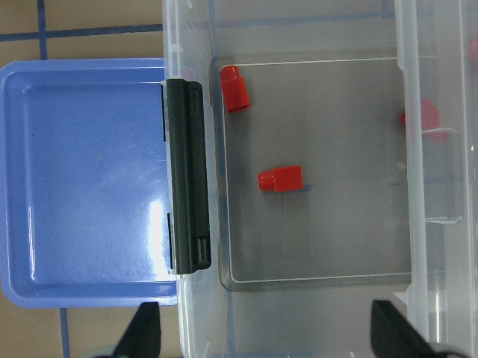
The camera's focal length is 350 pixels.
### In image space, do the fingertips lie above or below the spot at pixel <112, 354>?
Above.

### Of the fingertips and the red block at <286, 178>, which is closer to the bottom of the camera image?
The fingertips.

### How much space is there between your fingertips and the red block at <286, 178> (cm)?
30.4 centimeters.

